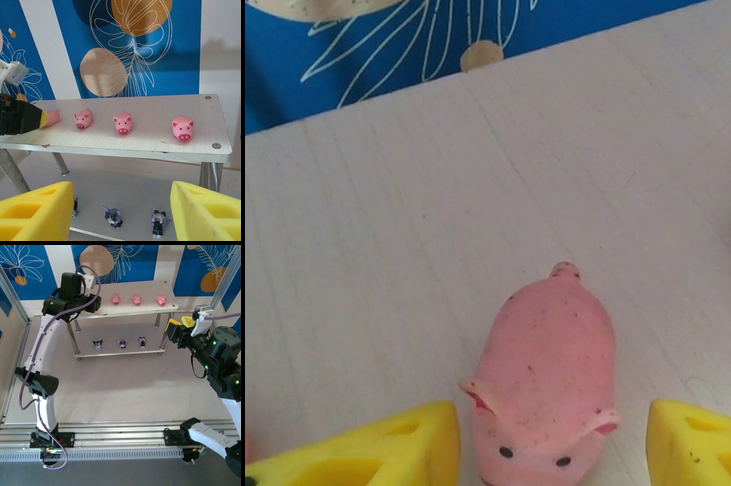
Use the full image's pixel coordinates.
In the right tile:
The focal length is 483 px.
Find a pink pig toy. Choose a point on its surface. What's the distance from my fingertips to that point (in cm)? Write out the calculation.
Where the fingertips would meet: pixel (553, 424), depth ≈ 9.4 cm
Pink pig toy: pixel (545, 369), depth ≈ 9.8 cm
Ahead = object depth - fingertip depth = 9.8 - 9.4 = 0.4 cm
Right of the fingertips ≈ -0.2 cm
Down from the fingertips ≈ -1.0 cm
Total distance = √(ahead² + right² + down²) = √(0.4² + (-0.2)² + (-1.0)²) = 1.1 cm
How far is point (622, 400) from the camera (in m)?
0.120
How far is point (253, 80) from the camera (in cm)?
32.0
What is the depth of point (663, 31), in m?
0.198
